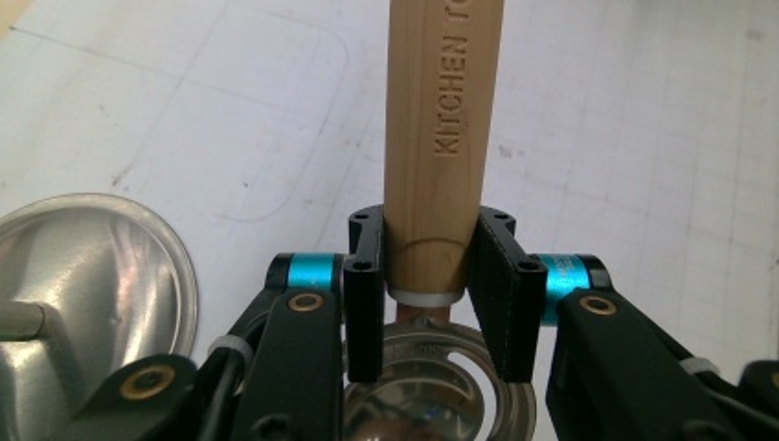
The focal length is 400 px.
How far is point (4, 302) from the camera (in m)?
0.179
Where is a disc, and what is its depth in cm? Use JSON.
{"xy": [87, 283], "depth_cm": 21.1}
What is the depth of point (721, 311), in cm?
21.4
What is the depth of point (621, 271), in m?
0.220
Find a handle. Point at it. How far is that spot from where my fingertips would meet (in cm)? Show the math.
Where the fingertips would meet: pixel (423, 247), depth ≈ 11.4 cm
Handle: pixel (443, 118), depth ≈ 8.2 cm
Ahead = object depth - fingertip depth = 8.2 - 11.4 = -3.2 cm
Right of the fingertips ≈ 0.1 cm
Down from the fingertips ≈ -2.8 cm
Total distance = sqrt(ahead^2 + right^2 + down^2) = sqrt((-3.2)^2 + 0.1^2 + (-2.8)^2) = 4.3 cm
